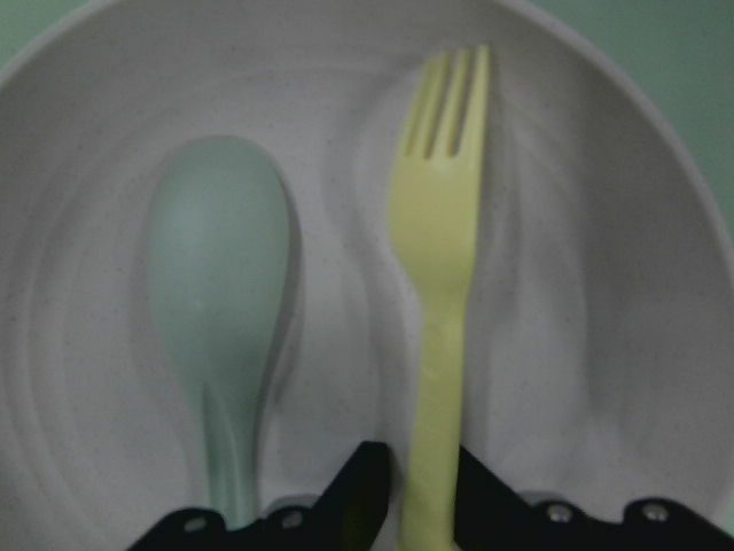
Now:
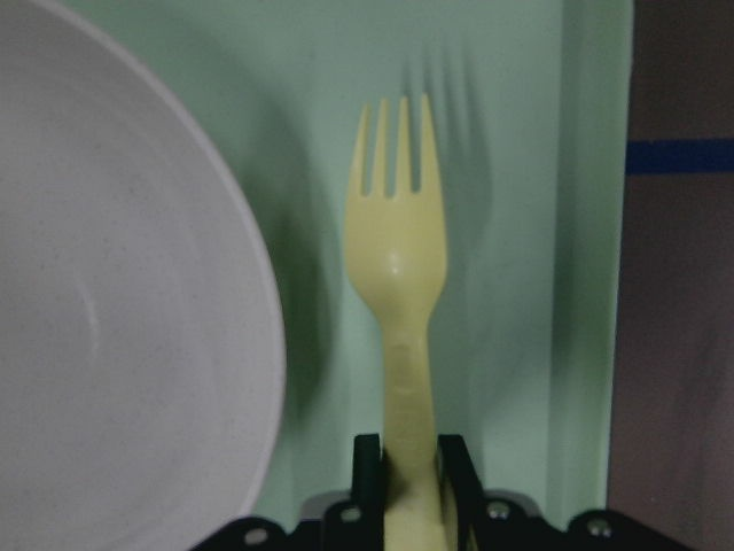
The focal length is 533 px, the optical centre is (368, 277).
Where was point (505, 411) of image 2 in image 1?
out of view
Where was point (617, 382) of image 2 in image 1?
out of view
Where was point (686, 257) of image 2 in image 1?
out of view
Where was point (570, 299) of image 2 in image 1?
out of view
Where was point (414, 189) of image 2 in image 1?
moved
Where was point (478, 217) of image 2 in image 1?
out of view
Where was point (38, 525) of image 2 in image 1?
out of view
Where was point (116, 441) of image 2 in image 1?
hidden
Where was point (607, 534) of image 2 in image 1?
on the gripper
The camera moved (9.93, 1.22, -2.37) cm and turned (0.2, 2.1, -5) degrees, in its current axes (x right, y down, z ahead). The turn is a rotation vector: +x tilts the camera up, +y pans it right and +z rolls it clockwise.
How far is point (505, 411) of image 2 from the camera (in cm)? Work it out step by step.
In image 1: out of view, so can't triangulate
Estimated depth ≈ 17.4 cm
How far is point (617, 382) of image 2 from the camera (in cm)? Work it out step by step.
In image 1: out of view, so can't triangulate
Estimated depth ≈ 17.3 cm
